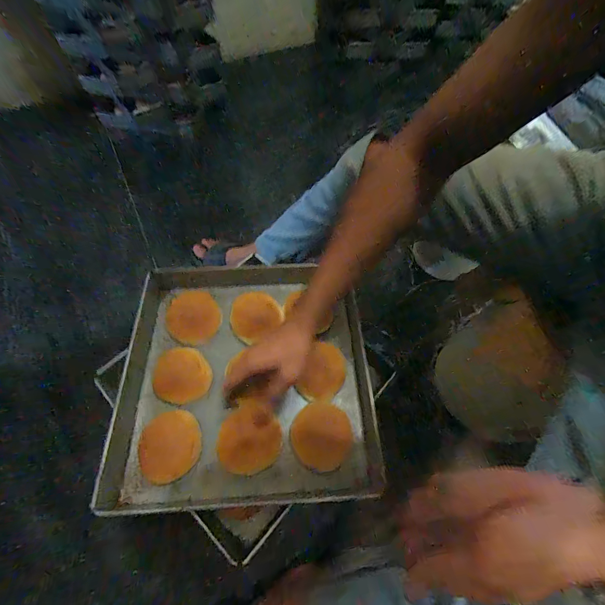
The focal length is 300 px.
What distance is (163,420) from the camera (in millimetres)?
528

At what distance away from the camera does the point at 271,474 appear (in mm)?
505

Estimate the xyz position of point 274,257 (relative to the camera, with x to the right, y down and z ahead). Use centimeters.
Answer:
(-7.0, -11.2, 74.3)

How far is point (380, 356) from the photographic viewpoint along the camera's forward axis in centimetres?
58.9

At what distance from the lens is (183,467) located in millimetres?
499

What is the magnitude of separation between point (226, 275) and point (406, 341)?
38.8cm

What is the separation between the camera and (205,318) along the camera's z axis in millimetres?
597

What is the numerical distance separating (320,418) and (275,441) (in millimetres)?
91

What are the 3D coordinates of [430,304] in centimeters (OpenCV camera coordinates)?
(24.4, 0.4, 57.1)

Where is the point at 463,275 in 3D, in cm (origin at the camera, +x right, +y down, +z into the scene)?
(28.9, -4.9, 53.8)

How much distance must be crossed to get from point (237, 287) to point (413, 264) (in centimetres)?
36.5

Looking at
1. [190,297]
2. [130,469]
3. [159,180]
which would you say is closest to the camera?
[130,469]

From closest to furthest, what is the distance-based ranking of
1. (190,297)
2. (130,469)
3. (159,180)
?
(130,469) < (159,180) < (190,297)

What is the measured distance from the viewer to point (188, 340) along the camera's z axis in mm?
583

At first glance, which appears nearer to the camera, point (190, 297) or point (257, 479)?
point (257, 479)

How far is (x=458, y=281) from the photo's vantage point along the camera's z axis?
0.545 meters

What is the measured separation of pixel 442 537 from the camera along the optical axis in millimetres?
332

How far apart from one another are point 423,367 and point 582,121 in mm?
419

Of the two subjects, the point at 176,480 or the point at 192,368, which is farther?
the point at 192,368

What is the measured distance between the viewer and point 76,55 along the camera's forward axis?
30.3 centimetres

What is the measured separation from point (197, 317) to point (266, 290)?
0.525 feet

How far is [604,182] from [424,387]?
39.7 centimetres

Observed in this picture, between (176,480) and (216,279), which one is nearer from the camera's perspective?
(176,480)
